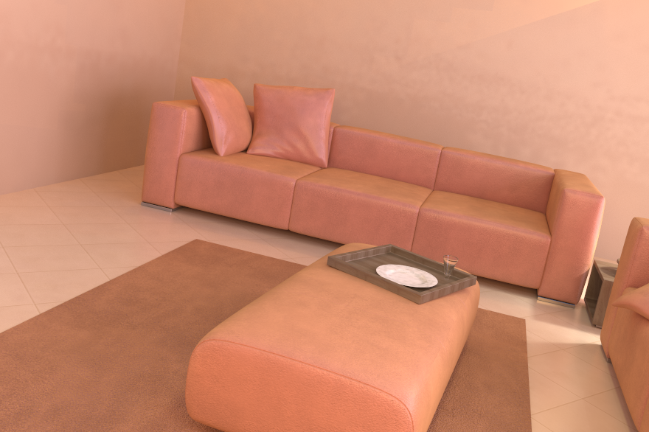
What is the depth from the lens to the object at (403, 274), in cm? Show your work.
Edges: (376, 270), (438, 281)
Actual size across the view ≈ 24.1 cm
Apparent size = √((438 − 376)² + (281 − 270)²) = 63 px
Focal length ≈ 650 px
Distance from the camera = focal length × actual size / apparent size = 650 × 24.1 / 63 = 248.7 cm
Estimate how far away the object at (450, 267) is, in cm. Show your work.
Edges: (455, 256), (445, 277)
Actual size across the view ≈ 9.2 cm
Apparent size = √((455 − 445)² + (277 − 256)²) = 23 px
Distance from the camera = focal length × actual size / apparent size = 650 × 9.2 / 23 = 260.0 cm
